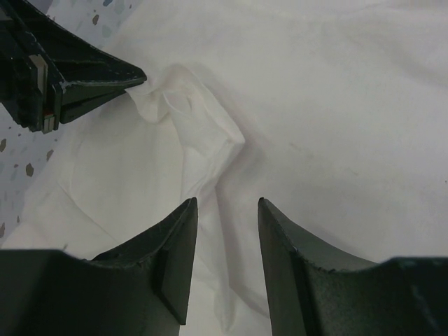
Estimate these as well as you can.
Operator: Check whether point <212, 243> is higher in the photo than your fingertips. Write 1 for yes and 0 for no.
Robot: 0
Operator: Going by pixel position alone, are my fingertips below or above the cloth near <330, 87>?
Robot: below
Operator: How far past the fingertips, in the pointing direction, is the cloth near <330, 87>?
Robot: ~103 millimetres
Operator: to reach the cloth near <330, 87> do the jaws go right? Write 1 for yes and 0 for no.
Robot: 1
